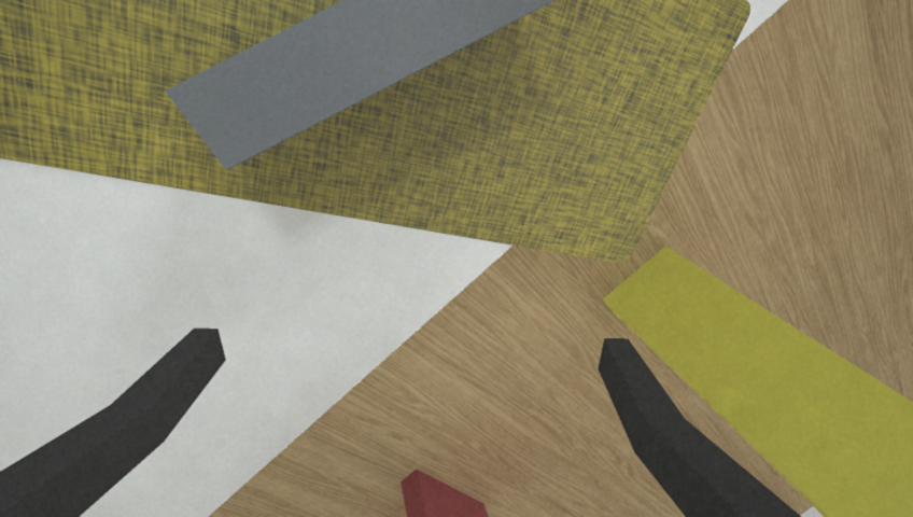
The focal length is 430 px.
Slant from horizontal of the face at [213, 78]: 0°
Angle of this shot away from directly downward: 32°
